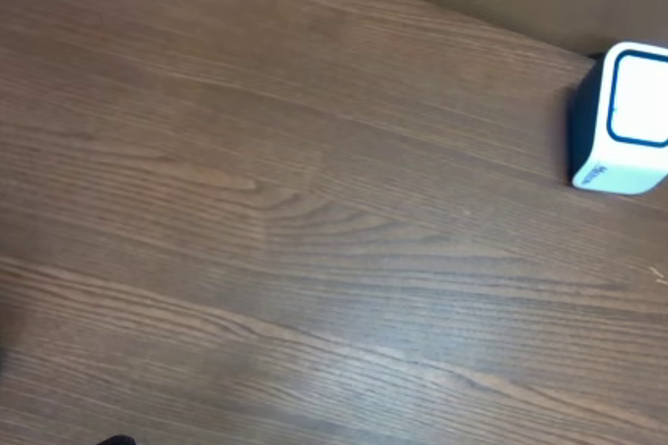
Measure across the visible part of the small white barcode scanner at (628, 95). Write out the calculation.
Actual size ≈ 13.8 cm
Opposite edges: (615, 191), (636, 43)
Size in pixels = √((636 - 615)² + (191 - 43)²) = 149 px
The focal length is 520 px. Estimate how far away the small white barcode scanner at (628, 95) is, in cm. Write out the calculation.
Depth = focal length · actual size / size in pixels = 520 · 13.8 / 149 = 48.2 cm
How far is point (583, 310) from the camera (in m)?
0.502
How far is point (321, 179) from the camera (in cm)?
48.0
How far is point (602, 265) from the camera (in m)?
0.517
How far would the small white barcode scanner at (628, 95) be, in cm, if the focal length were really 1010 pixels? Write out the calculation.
Depth = focal length · actual size / size in pixels = 1010 · 13.8 / 149 = 93.5 cm
